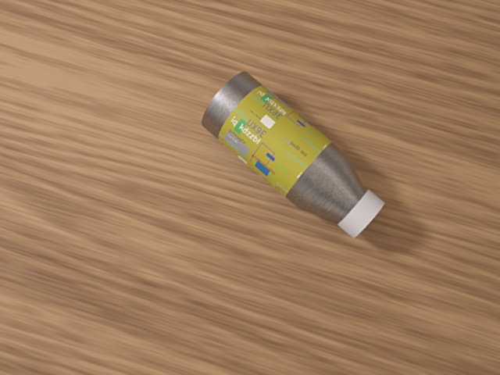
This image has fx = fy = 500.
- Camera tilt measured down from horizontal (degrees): 78
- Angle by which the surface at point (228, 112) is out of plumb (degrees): 63
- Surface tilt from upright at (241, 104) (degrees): 85
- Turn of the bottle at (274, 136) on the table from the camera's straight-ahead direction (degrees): 48
